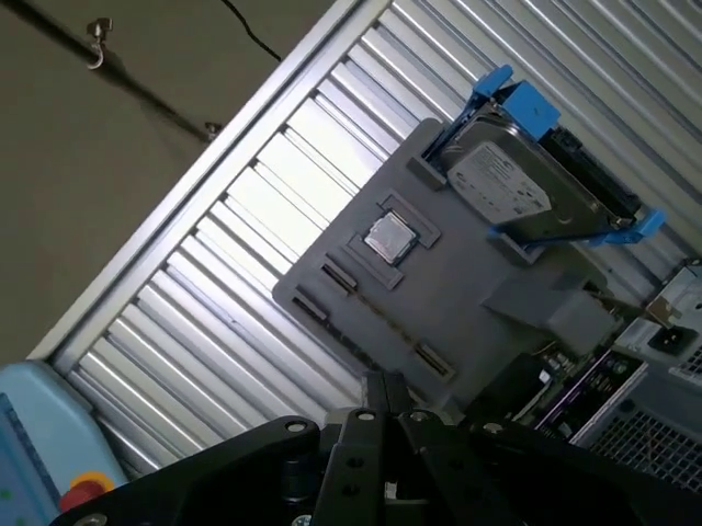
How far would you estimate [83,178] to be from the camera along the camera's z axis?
44.75 inches

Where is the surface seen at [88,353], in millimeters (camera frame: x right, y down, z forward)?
(-232, 75, 378)

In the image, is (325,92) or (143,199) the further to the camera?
(143,199)

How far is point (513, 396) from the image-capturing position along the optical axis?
0.310 meters

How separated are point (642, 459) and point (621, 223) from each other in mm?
160

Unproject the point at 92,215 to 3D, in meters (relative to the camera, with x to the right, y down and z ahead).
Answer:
(-0.688, -0.140, 1.140)

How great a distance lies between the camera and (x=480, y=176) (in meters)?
0.297

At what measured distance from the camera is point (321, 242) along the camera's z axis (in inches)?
14.49

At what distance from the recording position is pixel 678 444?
26.2 centimetres

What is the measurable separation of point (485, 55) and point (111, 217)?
3.537 feet

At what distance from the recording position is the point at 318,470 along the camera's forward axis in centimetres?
10.7

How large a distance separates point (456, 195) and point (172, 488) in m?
0.327

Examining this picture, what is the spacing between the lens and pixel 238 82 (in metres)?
1.129

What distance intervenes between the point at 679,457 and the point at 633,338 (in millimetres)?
138

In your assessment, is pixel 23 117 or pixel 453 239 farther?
pixel 23 117

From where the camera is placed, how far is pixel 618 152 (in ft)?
1.234

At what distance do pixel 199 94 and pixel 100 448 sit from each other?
100.4cm

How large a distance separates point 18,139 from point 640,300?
4.627 feet

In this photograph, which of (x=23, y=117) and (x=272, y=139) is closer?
(x=272, y=139)

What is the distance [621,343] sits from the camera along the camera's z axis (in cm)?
37.4

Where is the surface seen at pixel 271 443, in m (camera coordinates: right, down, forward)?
(-0.019, 0.041, 0.101)
